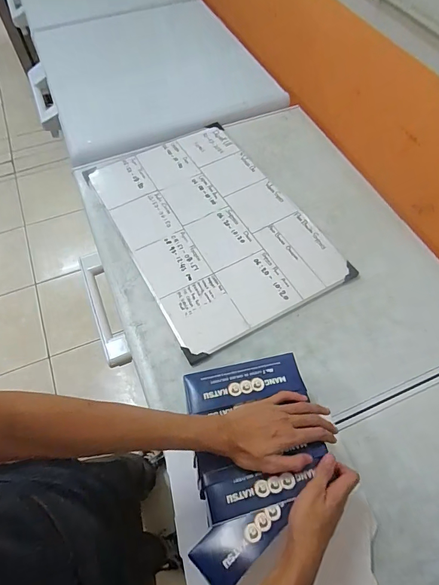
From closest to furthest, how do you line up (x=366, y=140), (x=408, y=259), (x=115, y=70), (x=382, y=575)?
1. (x=382, y=575)
2. (x=408, y=259)
3. (x=366, y=140)
4. (x=115, y=70)

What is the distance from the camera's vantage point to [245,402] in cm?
53.0

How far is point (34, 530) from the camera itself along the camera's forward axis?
38.4 cm

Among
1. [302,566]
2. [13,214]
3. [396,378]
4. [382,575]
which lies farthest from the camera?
[13,214]

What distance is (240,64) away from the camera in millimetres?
1441

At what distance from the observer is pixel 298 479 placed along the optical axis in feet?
1.550

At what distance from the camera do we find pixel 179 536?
0.544 m

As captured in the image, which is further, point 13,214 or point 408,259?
point 13,214

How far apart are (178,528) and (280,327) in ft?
1.210

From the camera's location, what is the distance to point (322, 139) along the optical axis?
36.84 inches

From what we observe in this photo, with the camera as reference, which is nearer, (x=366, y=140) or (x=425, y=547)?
(x=425, y=547)

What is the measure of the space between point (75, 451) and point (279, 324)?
43.2 cm

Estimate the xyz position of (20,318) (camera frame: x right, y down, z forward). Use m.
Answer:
(-0.870, 0.114, 1.613)

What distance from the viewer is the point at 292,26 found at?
1442mm

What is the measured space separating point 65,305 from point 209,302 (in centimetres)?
112.0

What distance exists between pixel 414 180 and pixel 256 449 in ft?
3.172

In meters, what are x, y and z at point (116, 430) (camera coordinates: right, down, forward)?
(-0.109, 0.147, 0.393)

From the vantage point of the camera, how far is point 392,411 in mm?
625

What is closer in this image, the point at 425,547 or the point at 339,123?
the point at 425,547

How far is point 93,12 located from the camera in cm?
129.0

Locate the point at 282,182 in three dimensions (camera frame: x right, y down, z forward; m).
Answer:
(0.158, -0.276, 0.923)

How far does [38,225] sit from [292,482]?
1.860 meters

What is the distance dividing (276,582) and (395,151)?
1092 millimetres
